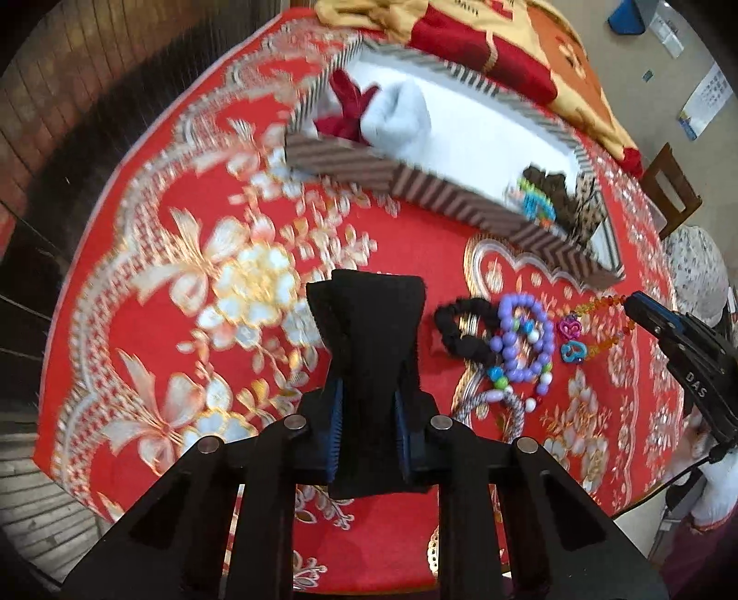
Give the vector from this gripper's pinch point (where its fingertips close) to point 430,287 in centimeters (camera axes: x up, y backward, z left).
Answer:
(4.5, -5.3, -4.3)

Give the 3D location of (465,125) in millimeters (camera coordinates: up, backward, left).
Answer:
(191, -252, -109)

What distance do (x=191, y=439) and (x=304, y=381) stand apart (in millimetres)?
78

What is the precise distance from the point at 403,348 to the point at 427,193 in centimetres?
12.1

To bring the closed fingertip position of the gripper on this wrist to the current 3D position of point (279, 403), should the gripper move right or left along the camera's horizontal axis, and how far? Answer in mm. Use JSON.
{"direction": "left", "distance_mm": 47}

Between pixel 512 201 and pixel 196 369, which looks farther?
pixel 512 201

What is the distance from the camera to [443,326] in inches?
6.13

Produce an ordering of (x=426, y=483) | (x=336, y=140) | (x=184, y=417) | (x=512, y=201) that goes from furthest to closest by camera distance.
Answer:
(x=512, y=201) → (x=336, y=140) → (x=184, y=417) → (x=426, y=483)

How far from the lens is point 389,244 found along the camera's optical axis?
0.613 ft

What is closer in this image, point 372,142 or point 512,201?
point 372,142

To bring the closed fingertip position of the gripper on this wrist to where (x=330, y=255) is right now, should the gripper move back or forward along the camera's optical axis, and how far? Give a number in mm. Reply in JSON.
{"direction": "forward", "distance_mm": 45}

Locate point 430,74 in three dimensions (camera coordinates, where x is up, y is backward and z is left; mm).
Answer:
(281, -261, -80)

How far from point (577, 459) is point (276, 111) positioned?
412mm

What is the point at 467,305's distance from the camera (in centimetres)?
17.5

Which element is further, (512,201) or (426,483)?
(512,201)

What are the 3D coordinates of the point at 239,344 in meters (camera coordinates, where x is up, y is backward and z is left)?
(-0.023, -0.149, 0.071)

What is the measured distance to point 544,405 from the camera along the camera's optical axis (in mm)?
177

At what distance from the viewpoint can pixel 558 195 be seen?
224mm

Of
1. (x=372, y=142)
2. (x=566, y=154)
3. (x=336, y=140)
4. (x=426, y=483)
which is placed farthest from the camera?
(x=566, y=154)

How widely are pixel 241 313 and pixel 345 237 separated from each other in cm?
8.1

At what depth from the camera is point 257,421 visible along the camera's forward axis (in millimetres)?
139

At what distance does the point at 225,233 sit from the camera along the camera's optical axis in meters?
0.17

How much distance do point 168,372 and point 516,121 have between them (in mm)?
451

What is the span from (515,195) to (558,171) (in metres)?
0.14

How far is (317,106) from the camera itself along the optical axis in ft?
0.64

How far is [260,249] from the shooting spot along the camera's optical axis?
16.8cm

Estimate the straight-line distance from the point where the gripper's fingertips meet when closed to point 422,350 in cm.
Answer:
5.4
